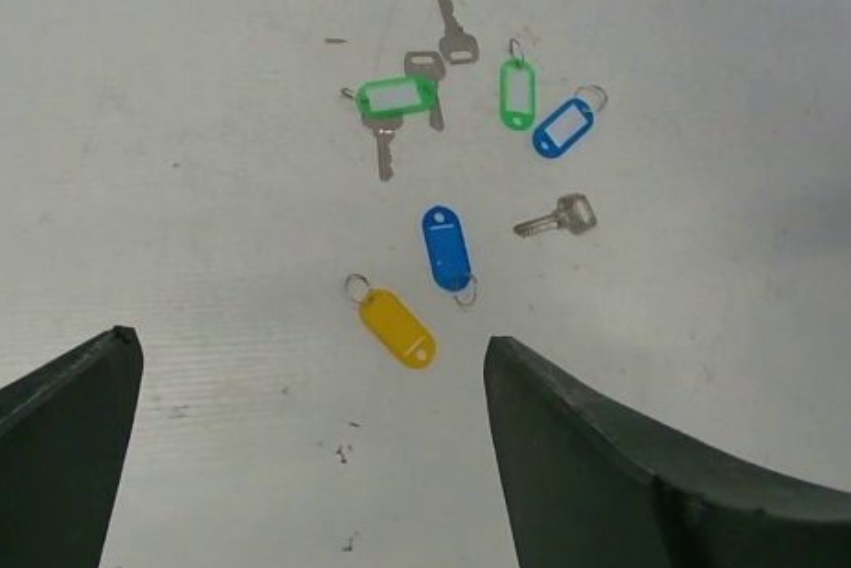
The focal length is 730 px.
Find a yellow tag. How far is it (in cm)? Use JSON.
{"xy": [386, 317], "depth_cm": 38.1}
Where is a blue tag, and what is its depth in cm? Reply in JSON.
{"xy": [440, 221], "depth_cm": 40.4}
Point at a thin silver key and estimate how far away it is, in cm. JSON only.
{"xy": [576, 215], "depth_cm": 42.2}
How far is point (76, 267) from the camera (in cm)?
36.2
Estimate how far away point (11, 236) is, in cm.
36.1
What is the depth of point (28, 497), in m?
0.10
